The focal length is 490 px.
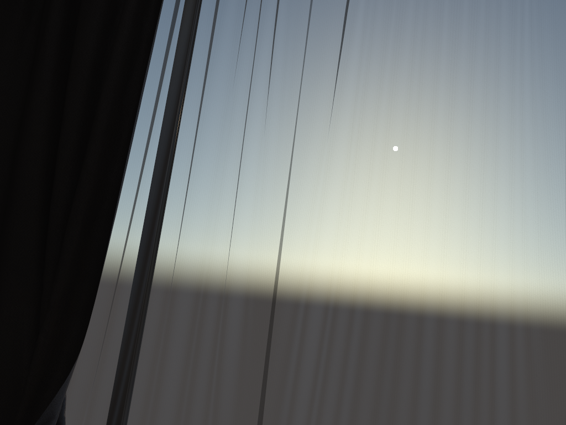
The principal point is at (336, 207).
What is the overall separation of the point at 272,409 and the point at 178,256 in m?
0.74

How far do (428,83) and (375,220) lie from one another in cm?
63

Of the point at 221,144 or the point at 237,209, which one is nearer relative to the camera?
the point at 237,209

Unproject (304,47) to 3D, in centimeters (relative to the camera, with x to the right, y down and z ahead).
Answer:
(-14, -73, 221)

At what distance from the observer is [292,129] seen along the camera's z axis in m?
2.11

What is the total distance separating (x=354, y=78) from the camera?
7.00ft

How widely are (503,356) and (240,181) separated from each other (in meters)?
1.23

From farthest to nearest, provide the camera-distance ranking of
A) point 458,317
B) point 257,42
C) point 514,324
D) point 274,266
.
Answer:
1. point 257,42
2. point 274,266
3. point 458,317
4. point 514,324

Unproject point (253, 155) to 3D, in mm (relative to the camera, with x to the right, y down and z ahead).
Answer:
(-363, -230, 2139)

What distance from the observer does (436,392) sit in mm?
1716

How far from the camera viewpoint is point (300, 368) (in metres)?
1.84

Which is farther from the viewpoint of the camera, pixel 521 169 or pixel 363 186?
pixel 363 186

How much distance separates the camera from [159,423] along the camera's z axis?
1.94m

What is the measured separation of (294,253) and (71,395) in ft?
3.72

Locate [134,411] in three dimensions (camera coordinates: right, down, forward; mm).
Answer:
(-836, 842, 2010)

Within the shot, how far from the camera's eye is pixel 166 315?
203 centimetres

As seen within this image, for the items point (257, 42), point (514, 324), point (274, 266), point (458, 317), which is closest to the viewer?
point (514, 324)

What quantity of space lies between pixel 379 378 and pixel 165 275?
102cm

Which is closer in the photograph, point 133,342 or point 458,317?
point 458,317

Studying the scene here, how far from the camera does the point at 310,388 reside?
1.88 meters

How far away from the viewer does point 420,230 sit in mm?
1923

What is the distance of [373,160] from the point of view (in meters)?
2.05

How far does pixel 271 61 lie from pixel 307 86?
21 cm
